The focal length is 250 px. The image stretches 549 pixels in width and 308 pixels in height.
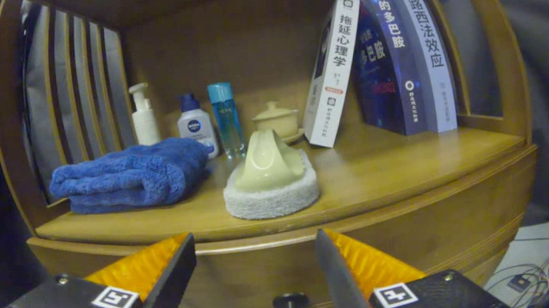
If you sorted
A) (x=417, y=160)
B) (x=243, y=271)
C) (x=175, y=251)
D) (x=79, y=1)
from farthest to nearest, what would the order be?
(x=79, y=1) > (x=417, y=160) > (x=243, y=271) > (x=175, y=251)

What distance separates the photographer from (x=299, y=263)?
15.3cm

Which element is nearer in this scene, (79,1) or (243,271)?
(243,271)

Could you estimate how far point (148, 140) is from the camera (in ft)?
1.39

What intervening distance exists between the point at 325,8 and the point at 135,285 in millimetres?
587

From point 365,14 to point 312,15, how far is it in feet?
0.69

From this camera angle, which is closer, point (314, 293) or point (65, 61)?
point (314, 293)

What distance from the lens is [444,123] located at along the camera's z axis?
0.877 ft

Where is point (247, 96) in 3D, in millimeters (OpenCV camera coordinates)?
(-53, -134, 498)

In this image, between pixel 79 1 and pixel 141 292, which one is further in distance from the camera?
pixel 79 1

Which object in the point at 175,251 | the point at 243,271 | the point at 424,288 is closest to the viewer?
the point at 424,288

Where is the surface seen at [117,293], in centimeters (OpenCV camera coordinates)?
(-5.4, 5.9, 6.3)

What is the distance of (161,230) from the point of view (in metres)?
0.18

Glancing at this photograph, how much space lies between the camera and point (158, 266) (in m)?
0.10

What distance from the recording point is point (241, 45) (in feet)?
1.54

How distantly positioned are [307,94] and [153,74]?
338mm

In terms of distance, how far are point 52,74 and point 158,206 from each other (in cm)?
27.4

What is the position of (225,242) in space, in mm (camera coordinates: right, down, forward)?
(-33, 70, 161)

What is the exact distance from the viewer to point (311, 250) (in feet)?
0.49

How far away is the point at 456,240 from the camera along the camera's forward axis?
158 mm

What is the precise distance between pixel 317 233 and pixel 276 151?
2.99 inches

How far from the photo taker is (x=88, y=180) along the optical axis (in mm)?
212

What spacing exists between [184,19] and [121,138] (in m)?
0.32
